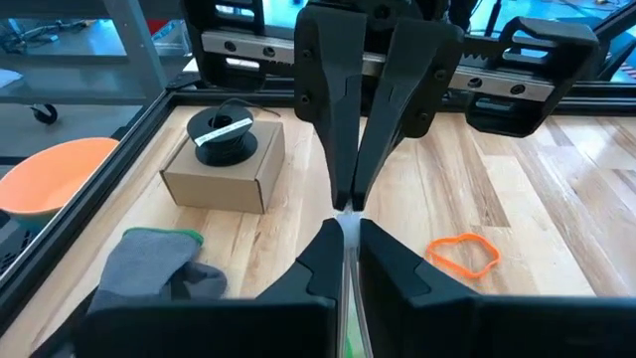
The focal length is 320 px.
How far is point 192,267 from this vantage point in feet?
0.942

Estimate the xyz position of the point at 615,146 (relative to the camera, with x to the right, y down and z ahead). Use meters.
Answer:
(0.390, -0.046, 0.420)

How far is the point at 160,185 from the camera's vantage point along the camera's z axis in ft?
1.259

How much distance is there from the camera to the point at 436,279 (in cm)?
6.5

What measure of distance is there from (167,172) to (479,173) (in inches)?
13.98

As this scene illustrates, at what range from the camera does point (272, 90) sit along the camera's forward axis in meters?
0.517

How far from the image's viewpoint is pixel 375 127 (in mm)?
117

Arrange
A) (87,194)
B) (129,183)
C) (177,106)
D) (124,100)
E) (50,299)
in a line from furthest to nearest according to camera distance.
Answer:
(124,100) → (177,106) → (129,183) → (87,194) → (50,299)

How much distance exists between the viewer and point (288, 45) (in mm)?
156

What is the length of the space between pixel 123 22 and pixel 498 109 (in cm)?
114.2

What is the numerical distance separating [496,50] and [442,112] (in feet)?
1.170

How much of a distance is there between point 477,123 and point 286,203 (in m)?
0.229

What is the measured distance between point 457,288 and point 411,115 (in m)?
0.110

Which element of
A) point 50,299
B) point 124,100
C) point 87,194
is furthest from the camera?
point 124,100

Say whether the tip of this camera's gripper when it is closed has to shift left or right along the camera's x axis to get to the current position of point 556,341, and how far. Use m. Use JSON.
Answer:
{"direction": "right", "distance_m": 0.016}

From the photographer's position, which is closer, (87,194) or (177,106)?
(87,194)

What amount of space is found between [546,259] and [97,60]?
2.115 m

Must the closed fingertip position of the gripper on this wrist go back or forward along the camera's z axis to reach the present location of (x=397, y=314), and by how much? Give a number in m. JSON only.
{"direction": "back", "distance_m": 0.047}

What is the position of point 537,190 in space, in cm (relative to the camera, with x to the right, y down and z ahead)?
(24.9, 1.0, 36.6)

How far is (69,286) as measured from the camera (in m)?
0.289

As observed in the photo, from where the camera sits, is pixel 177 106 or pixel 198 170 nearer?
pixel 198 170

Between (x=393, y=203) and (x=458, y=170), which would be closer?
(x=393, y=203)

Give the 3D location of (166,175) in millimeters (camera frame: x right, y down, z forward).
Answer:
(-158, -7, 330)

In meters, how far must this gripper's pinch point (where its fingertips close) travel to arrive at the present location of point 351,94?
0.054

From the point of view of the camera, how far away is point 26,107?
6.951 feet

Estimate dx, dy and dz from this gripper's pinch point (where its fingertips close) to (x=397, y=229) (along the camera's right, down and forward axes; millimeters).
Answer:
(70, 30, 222)

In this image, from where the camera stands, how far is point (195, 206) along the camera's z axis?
1.169ft
